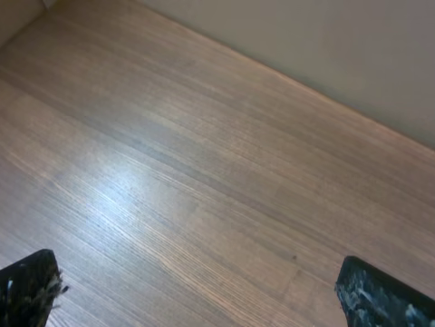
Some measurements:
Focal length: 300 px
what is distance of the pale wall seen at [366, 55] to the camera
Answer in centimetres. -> About 43.3 cm.
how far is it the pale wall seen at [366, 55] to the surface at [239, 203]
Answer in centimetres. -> The distance is about 28.3 cm.
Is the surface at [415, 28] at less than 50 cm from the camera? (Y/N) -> Y
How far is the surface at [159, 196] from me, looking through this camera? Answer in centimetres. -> Estimated at 43.4 cm.
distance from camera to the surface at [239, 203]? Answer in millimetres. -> Its depth is about 437 mm.
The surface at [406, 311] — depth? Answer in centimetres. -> Looks like 6.8 cm.
